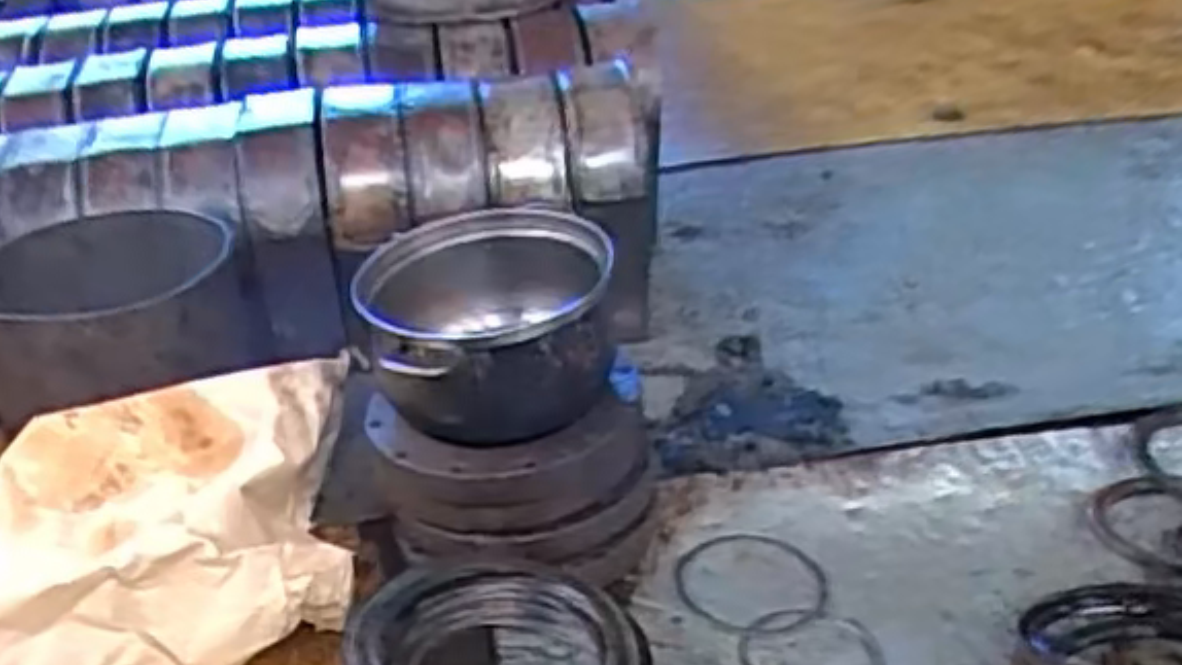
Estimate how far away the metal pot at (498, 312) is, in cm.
105.6
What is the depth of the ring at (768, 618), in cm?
108.3
